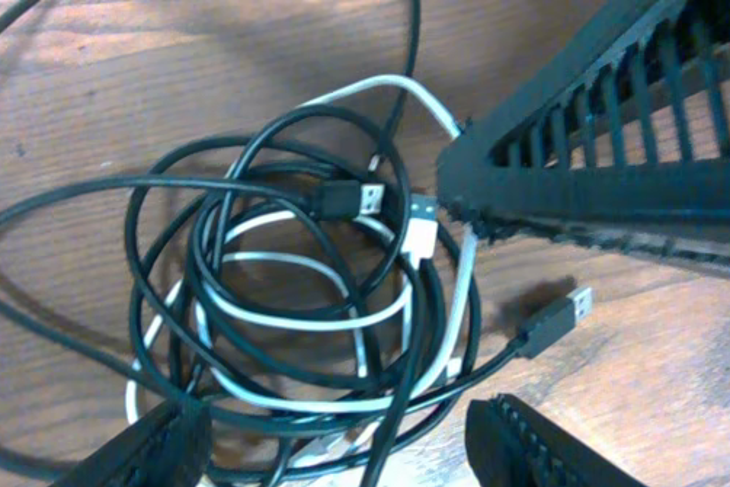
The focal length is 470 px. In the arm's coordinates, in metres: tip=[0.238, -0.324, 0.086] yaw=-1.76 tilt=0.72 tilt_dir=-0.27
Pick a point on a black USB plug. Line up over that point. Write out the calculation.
Black USB plug: pixel (551, 324)
Going straight down, the gripper lands at: (318, 411)
Gap right in the picture ≈ 0.091 m
Gap up in the picture ≈ 0.032 m
Picture right, in the arm's axes = (cos(yaw), sin(yaw)) = (cos(-1.76), sin(-1.76)) = (-0.188, -0.982)
Picture up, in the arm's axes = (-sin(yaw), cos(yaw)) = (0.982, -0.188)
Move = gap right × picture right + gap up × picture up = 0.091 × (-0.188, -0.982) + 0.032 × (0.982, -0.188) = (0.014, -0.095) m
New position = tip + move = (0.238, -0.324) + (0.014, -0.095) = (0.252, -0.419) m
Length of the move = √(0.014² + (-0.095)²) = 0.096 m
Lined up before the move (within 0.02 m)? 0.096 ≥ 0.02, so no
